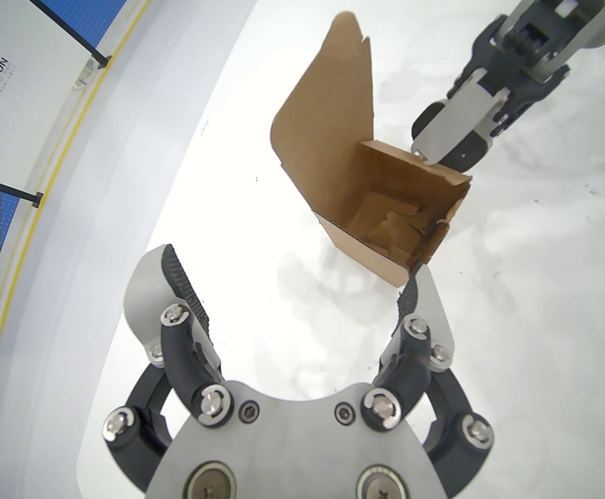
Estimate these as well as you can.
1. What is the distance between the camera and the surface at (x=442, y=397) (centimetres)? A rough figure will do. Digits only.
7
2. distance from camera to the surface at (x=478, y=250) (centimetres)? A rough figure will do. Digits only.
21
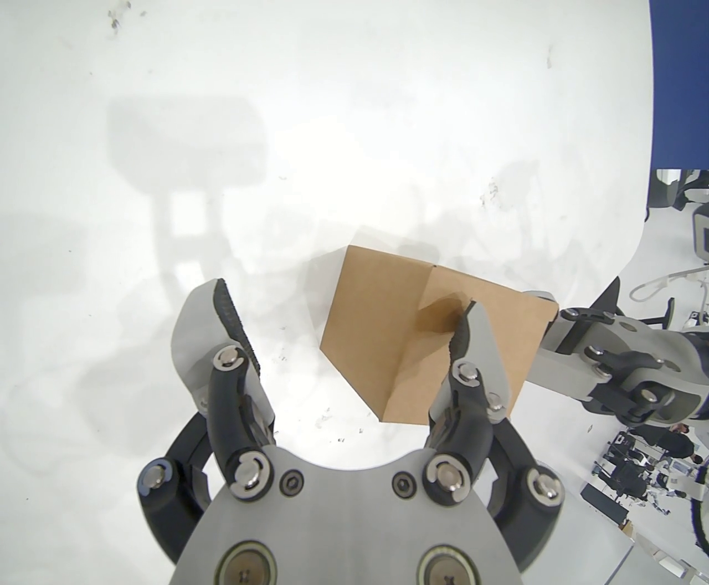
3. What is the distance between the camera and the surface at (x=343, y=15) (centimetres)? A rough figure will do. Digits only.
14
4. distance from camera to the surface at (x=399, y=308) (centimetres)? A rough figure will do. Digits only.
13
